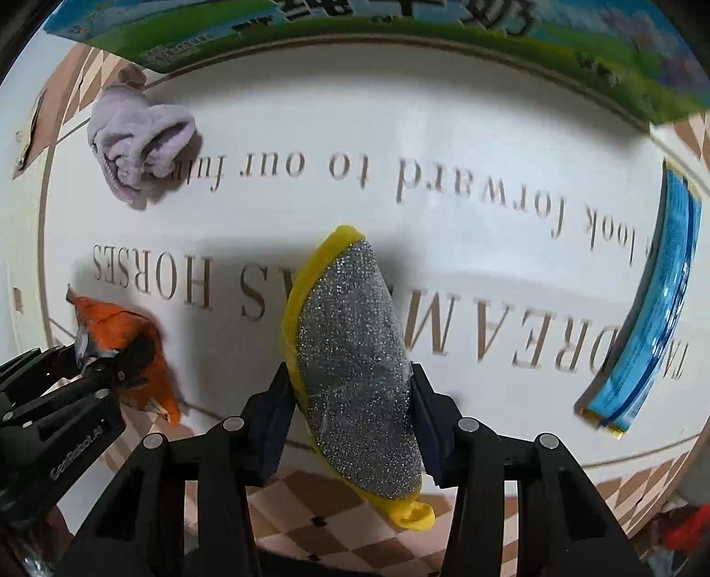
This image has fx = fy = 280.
Prompt: From where this photo was taken, how far away is the point at (x=314, y=233) in m? Digits only.
Response: 0.106

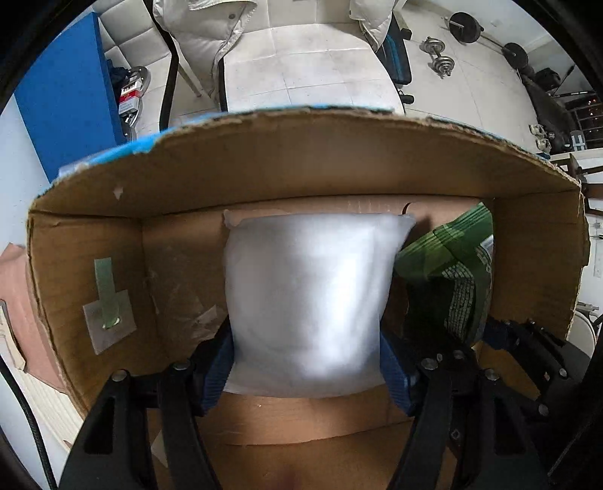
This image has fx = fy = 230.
Prompt: From where this photo was taken, how far away is the point at (x=148, y=233) in m? Digits only.
Response: 0.148

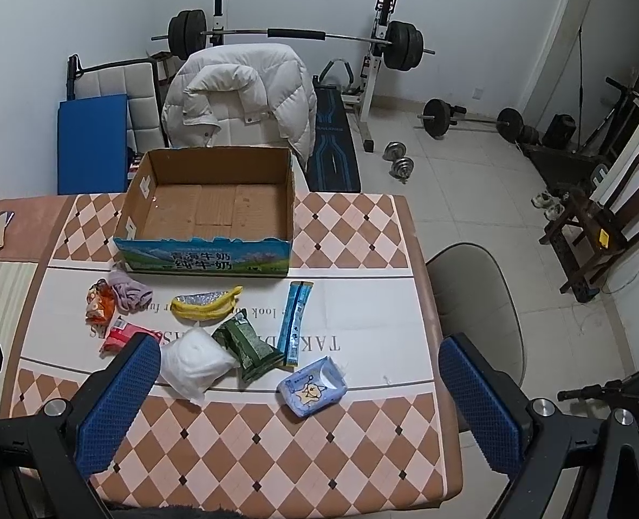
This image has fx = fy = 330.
Prompt: From where this photo was taken, how far away is the grey chair seen at (x=475, y=305) in m? Digits only.
Response: 0.588

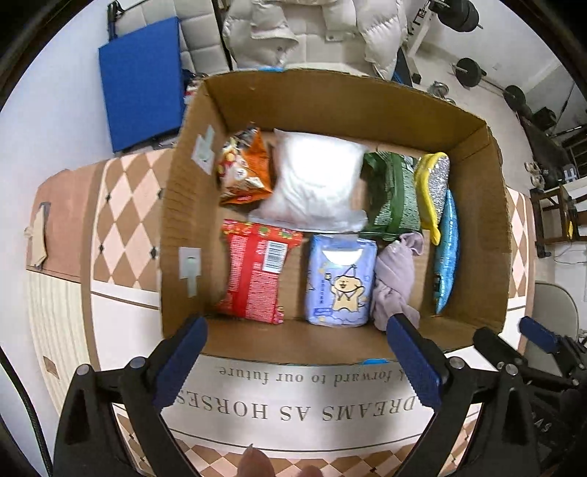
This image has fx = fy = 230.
Prompt: From where this photo was taken, how far away is the red pack seen at (x=255, y=270) in m? Digits only.
Response: 0.216

